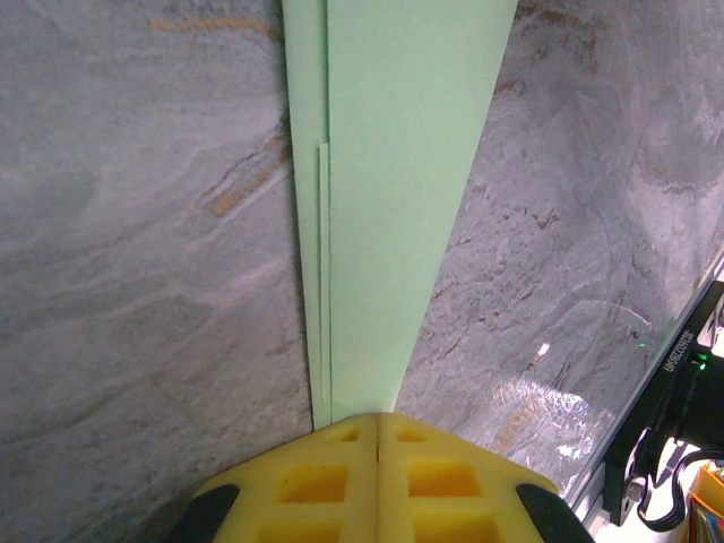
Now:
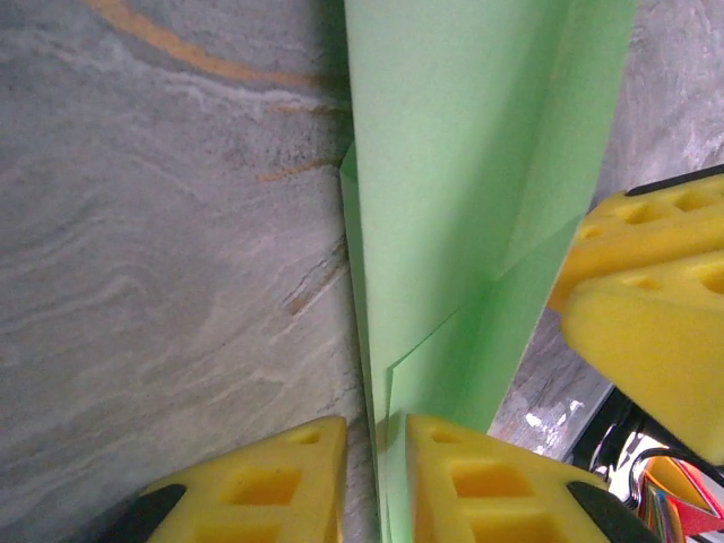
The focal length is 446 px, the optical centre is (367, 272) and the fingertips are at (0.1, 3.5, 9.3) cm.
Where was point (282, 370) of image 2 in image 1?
[209, 290]
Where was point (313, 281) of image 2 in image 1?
[242, 177]
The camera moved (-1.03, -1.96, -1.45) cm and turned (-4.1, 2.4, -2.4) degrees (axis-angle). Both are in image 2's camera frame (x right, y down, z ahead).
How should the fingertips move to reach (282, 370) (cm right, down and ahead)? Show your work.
Match in image 1: (209, 290)
Lens distortion: small
Corrected for the turn = (209, 290) rotated by (4.1, -2.4, 2.4) degrees = (188, 251)
Parallax in y = 251 - 370 = -119 px
Pixels from centre = 251 - 272 = -21 px
Depth = (focal length * move down - pixels from centre * move ahead) / parallax = (446 * (-1.96) - (-21) * (-1.45)) / (-119) = (-874.16 - 30.45) / (-119) = -904.61 / (-119) = 7.6 cm
Right of the camera = (x - centre x) * depth / focal length = (282 - 367) * 7.6 / 446 = -1.4 cm
Down from the camera = (y - centre y) * depth / focal length = (370 - 272) * 7.6 / 446 = 1.7 cm
Offset = (right, down, depth) - fingertips = (-1.4, 1.7, 7.6) - (0.1, 3.5, 9.3) = (-1.5, -1.8, -1.7) cm
Is that point where the fingertips would close? no
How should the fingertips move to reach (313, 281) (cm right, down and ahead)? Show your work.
Match in image 1: (242, 177)
Lens distortion: small
Corrected for the turn = (242, 177) rotated by (4.1, -2.4, 2.4) degrees = (224, 136)
Parallax in y = 136 - 281 = -145 px
Pixels from centre = 136 - 272 = -136 px
Depth = (focal length * move down - pixels from centre * move ahead) / parallax = (446 * (-1.96) - (-136) * (-1.45)) / (-145) = (-874.16 - 197.2) / (-145) = -1071.36 / (-145) = 7.4 cm
Right of the camera = (x - centre x) * depth / focal length = (313 - 367) * 7.4 / 446 = -0.9 cm
Down from the camera = (y - centre y) * depth / focal length = (281 - 272) * 7.4 / 446 = 0.1 cm
Offset = (right, down, depth) - fingertips = (-0.9, 0.1, 7.4) - (0.1, 3.5, 9.3) = (-1.0, -3.4, -1.9) cm
Is that point where the fingertips would close? no
